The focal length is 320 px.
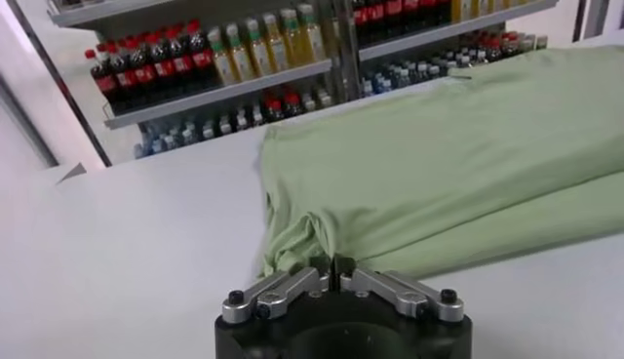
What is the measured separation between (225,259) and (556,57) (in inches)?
21.89

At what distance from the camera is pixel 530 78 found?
0.447m

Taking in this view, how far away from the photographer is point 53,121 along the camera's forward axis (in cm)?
180.5

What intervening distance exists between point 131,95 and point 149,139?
253mm

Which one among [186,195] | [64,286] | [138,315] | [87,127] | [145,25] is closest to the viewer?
[138,315]

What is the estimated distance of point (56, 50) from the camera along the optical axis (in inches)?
53.34

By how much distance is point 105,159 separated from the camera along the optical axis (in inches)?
46.84

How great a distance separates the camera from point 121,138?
156.5 cm

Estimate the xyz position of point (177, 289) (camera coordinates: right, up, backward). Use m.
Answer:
(-0.110, -0.085, -0.254)

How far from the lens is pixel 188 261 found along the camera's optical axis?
28.0 centimetres

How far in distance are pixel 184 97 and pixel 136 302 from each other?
1109 mm

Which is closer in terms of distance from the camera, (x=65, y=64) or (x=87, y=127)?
(x=87, y=127)

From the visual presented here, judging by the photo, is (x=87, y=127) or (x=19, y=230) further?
(x=87, y=127)

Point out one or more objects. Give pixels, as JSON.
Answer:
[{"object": "fabric", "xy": [448, 166]}]

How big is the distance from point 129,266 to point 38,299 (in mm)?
78

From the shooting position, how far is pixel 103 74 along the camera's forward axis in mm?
1149

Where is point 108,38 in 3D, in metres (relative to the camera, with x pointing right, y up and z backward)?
(-0.886, 0.618, -1.361)

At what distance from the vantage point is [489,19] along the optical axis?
4.233 ft
